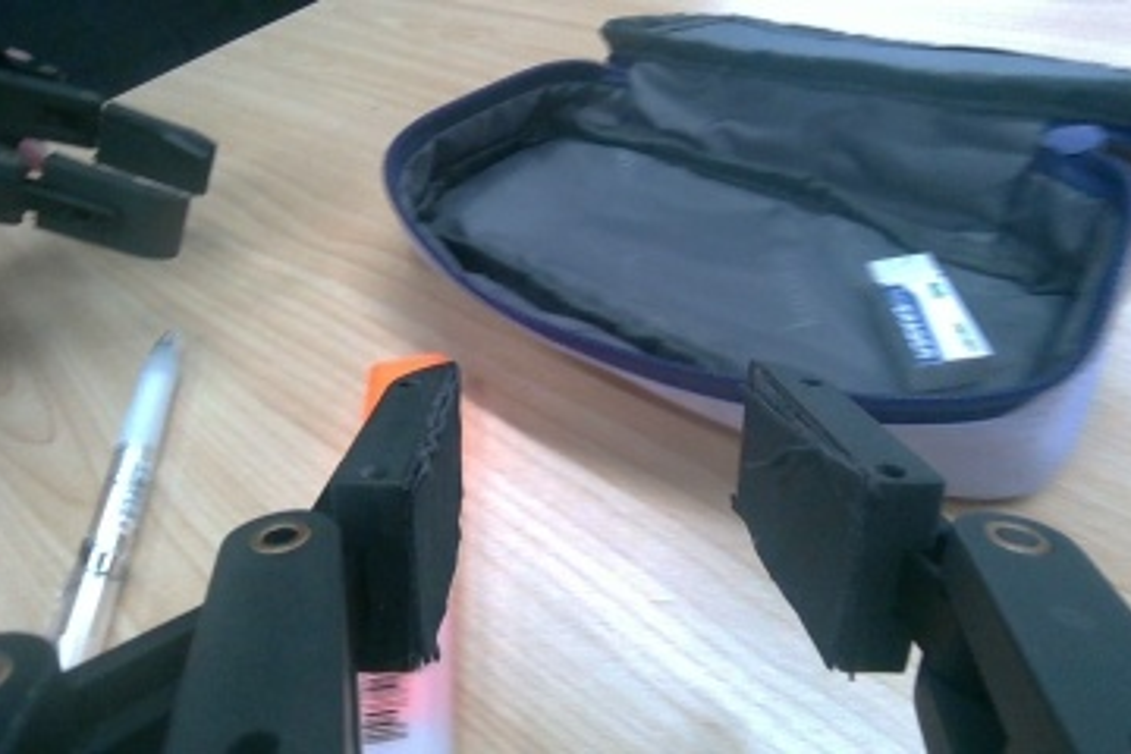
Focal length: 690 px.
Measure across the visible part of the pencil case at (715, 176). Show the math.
Real size ~ 20.2 cm
Edge pixels: (464, 97), (1114, 302)
Size in pixels = sqrt((1114 - 464)**2 + (302 - 97)**2) = 682 px
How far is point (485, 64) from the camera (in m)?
0.37
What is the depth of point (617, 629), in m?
0.15
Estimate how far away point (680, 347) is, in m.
0.19
